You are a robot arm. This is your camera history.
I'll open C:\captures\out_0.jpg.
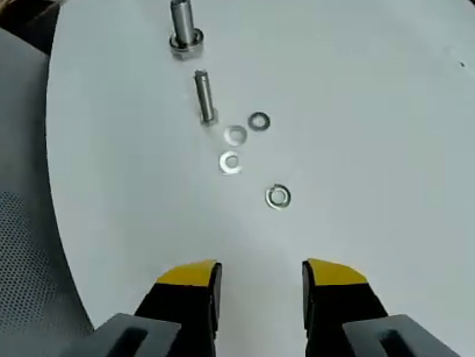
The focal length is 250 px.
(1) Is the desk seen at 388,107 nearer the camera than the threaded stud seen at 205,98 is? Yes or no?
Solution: no
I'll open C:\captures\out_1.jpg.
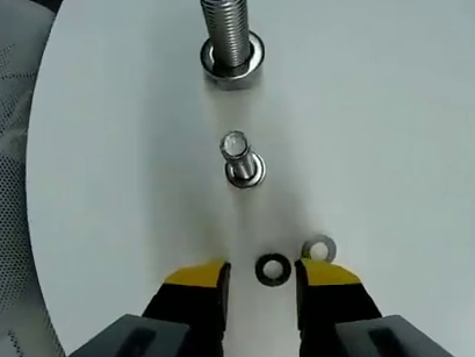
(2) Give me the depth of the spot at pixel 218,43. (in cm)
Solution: 10.7 centimeters
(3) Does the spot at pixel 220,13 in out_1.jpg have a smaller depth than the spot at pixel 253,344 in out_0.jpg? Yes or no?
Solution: yes
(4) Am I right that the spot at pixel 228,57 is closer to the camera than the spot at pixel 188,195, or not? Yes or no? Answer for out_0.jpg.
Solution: no
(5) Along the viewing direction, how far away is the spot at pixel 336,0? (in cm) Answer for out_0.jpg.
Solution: 27.2 centimeters
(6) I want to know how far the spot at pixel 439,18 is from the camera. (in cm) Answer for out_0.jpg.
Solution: 28.6 centimeters
